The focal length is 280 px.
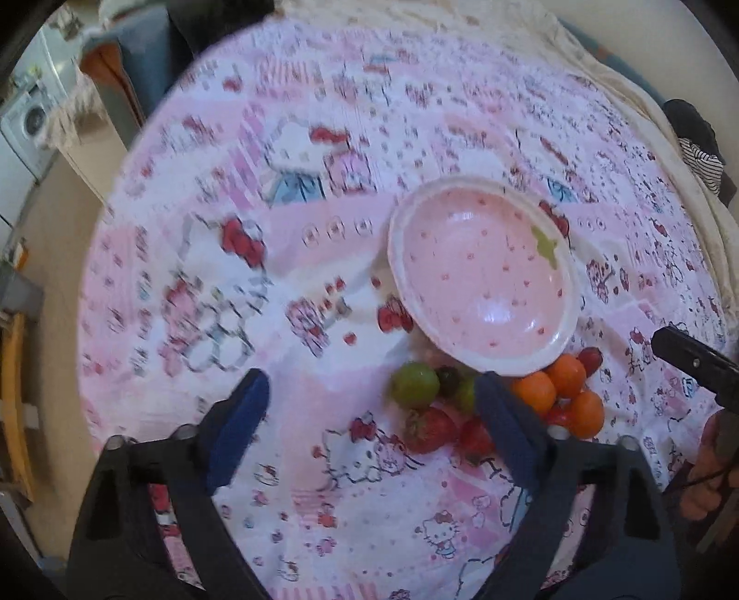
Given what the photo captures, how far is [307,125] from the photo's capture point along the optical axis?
27.5cm

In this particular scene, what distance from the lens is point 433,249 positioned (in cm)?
25.4

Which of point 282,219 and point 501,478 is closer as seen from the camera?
point 501,478

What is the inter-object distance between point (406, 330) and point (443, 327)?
0.033 meters

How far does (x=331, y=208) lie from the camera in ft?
0.780

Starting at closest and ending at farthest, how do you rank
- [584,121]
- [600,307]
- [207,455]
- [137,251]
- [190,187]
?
[207,455], [137,251], [190,187], [600,307], [584,121]

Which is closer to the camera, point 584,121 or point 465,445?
point 465,445

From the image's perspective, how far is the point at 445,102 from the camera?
13.35 inches

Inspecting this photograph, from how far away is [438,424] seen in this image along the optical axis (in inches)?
6.83

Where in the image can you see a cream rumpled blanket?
(614, 83)

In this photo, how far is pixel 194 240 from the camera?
0.653 feet

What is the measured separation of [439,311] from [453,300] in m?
0.020

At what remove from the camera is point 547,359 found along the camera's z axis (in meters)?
0.202

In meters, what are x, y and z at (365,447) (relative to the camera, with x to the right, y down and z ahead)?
(-0.004, 0.106, 0.179)

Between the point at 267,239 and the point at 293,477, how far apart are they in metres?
0.186

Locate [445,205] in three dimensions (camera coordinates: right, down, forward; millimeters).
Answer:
(73, -90, 263)

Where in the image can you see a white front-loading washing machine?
(28, 126)

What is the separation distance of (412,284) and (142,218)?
249mm

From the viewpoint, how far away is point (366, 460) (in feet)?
0.575
